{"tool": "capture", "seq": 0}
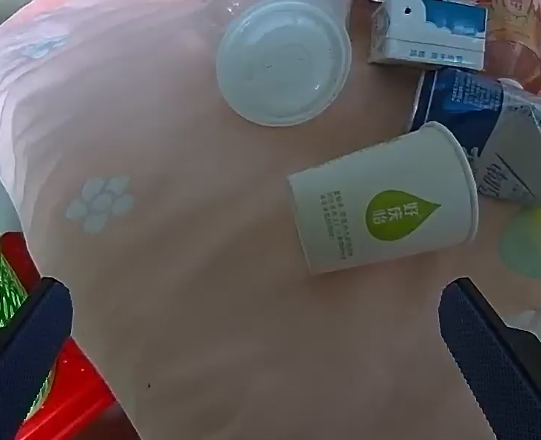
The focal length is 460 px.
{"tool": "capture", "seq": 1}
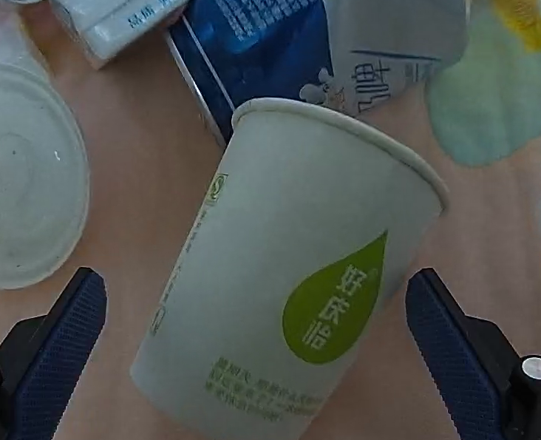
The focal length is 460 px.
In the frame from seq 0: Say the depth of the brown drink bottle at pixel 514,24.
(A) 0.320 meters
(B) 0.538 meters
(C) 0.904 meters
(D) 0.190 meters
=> A
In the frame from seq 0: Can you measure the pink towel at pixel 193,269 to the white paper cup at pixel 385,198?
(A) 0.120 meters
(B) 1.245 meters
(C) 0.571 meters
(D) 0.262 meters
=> A
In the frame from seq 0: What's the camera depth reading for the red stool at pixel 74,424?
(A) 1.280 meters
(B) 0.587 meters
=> B
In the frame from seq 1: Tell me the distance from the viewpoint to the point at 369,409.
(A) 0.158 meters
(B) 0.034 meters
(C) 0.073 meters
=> A
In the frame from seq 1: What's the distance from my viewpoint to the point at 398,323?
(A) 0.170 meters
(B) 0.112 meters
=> A
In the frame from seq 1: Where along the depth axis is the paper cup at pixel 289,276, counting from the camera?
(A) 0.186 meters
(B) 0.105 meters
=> B
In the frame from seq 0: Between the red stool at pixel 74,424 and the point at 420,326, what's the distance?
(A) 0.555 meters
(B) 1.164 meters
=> A
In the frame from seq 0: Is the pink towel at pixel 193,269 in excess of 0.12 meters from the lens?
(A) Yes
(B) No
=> A
